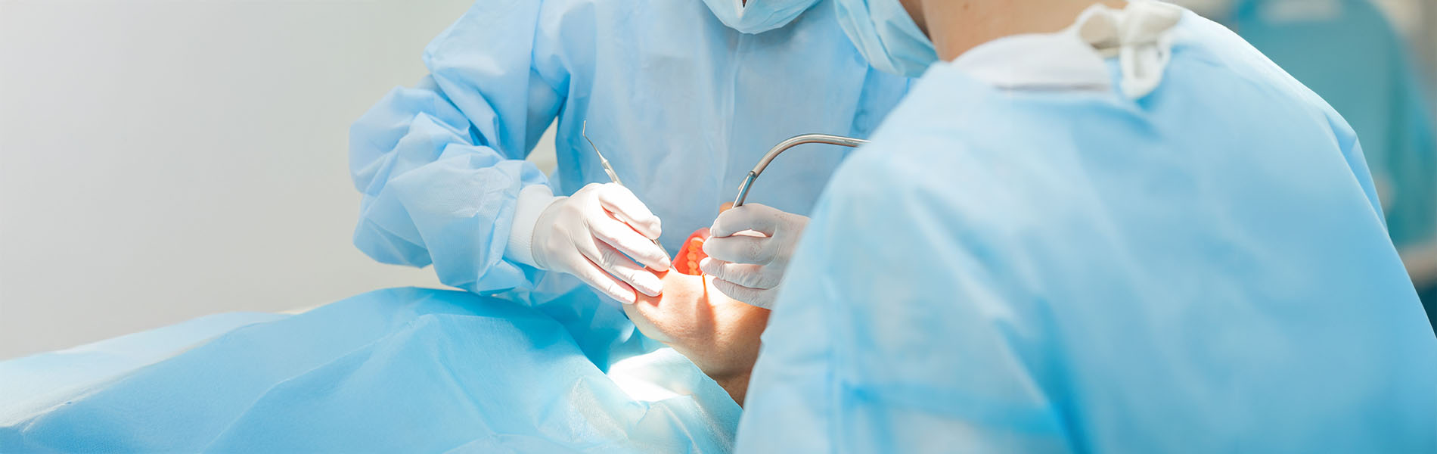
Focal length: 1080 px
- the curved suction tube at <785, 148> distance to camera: 90.3 centimetres.
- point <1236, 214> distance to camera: 52.9 centimetres.
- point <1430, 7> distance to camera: 116.9 centimetres.
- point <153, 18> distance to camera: 132.3 centimetres.
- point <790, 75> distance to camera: 106.2 centimetres.
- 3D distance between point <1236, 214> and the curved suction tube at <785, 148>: 42.7 centimetres.
